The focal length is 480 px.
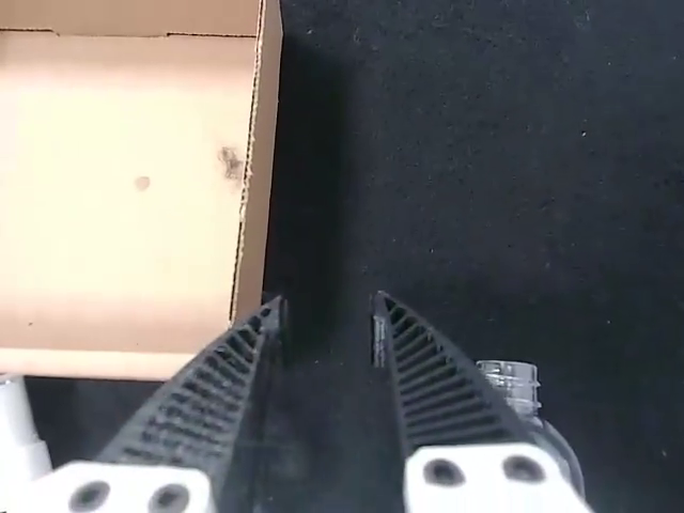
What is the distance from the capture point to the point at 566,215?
7.18 inches

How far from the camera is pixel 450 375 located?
0.338 ft

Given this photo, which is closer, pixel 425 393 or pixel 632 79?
pixel 425 393

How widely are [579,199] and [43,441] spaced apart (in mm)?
212

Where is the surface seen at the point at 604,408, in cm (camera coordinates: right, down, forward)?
(9.1, 5.3, 16.4)

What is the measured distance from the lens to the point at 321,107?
203mm

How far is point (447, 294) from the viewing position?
17.8cm

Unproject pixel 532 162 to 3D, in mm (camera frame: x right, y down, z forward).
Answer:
(77, -35, 189)

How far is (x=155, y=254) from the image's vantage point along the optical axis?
0.190 meters

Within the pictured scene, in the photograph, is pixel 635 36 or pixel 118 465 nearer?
pixel 118 465

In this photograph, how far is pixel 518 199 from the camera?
0.185 m

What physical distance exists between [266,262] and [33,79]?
0.136 meters

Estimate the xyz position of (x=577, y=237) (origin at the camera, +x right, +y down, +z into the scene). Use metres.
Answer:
(0.090, -0.006, 0.180)

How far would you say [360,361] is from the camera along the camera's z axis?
0.175m

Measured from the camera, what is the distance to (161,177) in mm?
198

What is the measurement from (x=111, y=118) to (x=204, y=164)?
0.156ft

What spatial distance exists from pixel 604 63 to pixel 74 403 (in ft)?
0.809

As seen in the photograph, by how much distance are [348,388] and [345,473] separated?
2.8 centimetres

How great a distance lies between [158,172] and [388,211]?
95 millimetres

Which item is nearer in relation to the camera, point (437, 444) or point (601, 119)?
point (437, 444)

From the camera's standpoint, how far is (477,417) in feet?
0.299
